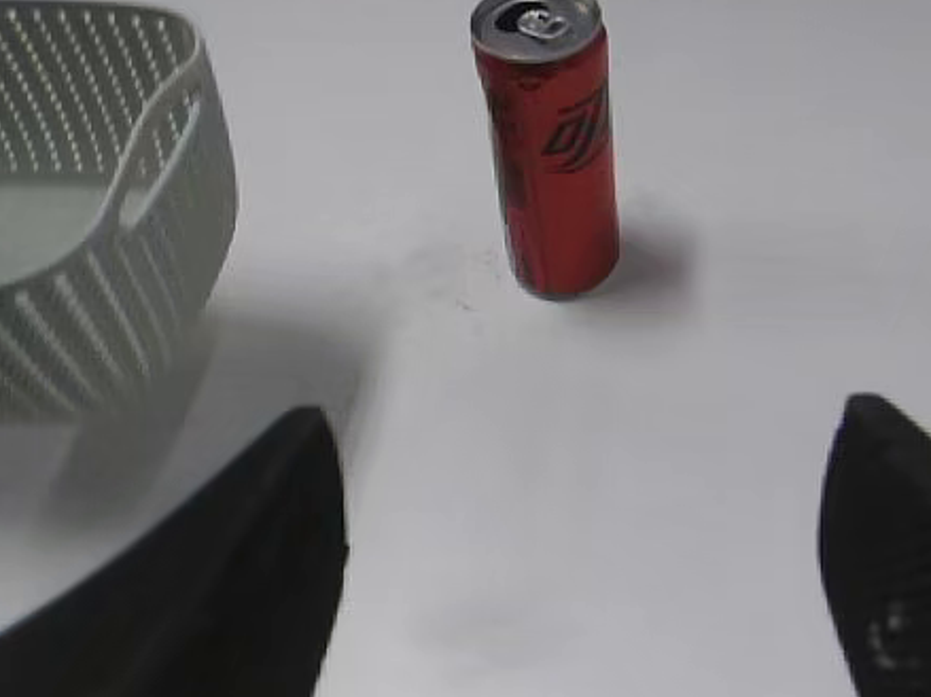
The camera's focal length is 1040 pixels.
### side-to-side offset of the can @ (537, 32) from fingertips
1.3 cm to the left

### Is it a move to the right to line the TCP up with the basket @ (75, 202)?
no

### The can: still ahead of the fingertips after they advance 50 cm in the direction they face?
no

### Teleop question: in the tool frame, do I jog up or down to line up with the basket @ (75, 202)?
down

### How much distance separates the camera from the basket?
46.3 cm

